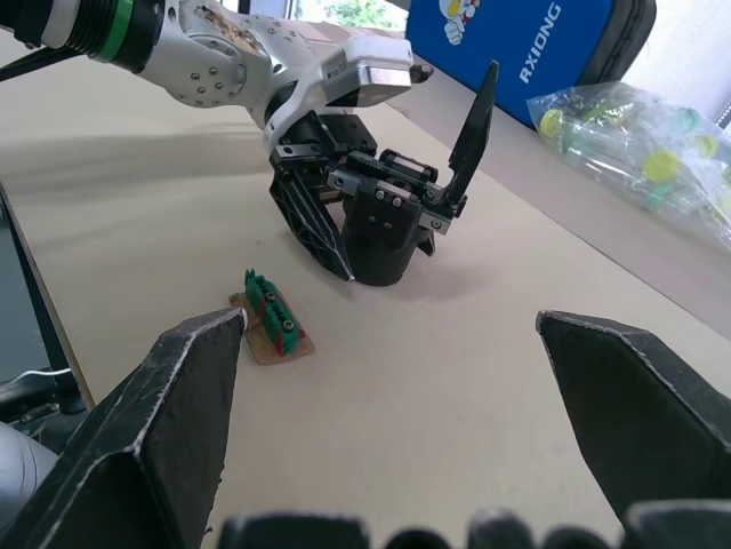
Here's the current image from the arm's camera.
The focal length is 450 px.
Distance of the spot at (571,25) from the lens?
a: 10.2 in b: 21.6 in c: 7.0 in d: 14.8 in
b: 21.6 in

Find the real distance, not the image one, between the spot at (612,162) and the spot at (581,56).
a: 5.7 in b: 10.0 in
a: 5.7 in

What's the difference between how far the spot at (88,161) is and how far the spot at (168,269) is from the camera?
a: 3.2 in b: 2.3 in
b: 2.3 in

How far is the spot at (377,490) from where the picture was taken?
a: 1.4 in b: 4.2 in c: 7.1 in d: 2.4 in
c: 7.1 in

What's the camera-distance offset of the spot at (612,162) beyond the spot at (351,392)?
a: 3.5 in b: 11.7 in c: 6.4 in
b: 11.7 in

